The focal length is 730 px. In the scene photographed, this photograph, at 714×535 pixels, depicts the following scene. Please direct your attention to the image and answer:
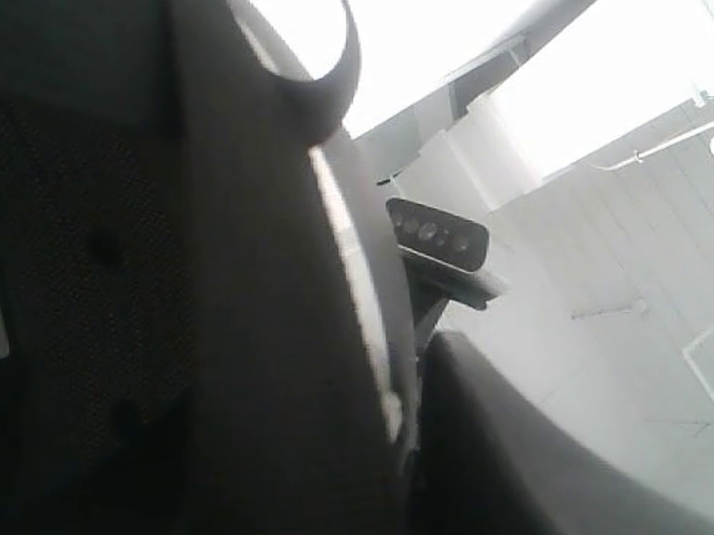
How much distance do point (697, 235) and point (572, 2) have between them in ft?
7.297

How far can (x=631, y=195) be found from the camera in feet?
15.904

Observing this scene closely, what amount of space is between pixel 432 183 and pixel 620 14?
5.244ft

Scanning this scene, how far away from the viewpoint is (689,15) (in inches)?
84.52

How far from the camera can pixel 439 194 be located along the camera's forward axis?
3791 millimetres

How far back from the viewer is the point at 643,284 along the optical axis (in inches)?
201.96

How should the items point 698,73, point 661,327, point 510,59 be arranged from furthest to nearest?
point 661,327, point 510,59, point 698,73

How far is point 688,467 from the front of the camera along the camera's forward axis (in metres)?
5.571

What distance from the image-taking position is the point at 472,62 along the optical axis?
2929mm

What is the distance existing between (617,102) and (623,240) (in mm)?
2759

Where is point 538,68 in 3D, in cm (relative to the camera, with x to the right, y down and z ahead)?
(68.5, -75.0, 272.3)

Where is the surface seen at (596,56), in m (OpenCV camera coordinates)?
(0.822, -0.724, 2.486)

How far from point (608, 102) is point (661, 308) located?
9.543 ft

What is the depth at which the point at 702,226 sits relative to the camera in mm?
4463

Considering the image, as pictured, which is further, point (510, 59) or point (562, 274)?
point (562, 274)

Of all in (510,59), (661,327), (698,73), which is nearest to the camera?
(698,73)

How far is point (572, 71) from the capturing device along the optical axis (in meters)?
2.603

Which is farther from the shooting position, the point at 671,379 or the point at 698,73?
the point at 671,379

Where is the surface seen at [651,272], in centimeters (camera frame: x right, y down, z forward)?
(200.2, 3.1, 502.0)

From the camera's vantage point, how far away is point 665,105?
2.401m

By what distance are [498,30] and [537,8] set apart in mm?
170

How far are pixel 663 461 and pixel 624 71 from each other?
4266 millimetres

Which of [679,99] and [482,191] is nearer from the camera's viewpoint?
[679,99]
